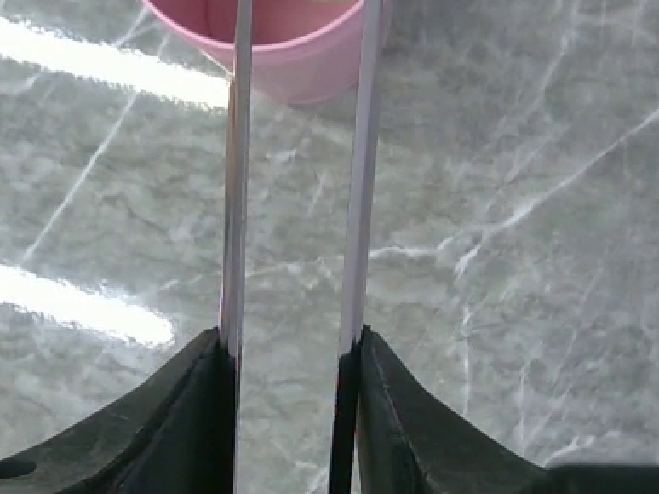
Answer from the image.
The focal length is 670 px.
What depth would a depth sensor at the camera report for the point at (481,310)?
Around 15.7 inches
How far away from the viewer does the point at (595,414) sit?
Around 15.8 inches
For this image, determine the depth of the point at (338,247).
Around 15.7 inches
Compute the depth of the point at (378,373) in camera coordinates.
Around 4.4 inches
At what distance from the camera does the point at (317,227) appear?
Around 15.7 inches
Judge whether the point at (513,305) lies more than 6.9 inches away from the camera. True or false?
True
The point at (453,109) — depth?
Around 15.2 inches
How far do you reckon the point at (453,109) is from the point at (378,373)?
Around 11.8 inches
